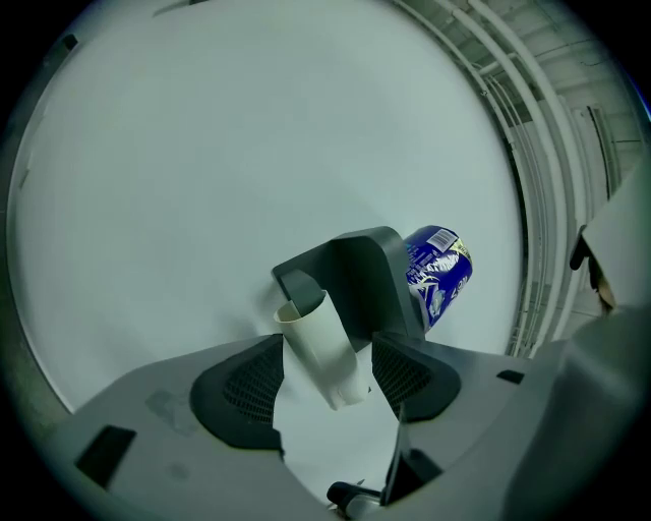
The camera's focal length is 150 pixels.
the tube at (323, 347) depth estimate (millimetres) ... 66
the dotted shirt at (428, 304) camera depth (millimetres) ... not in the image
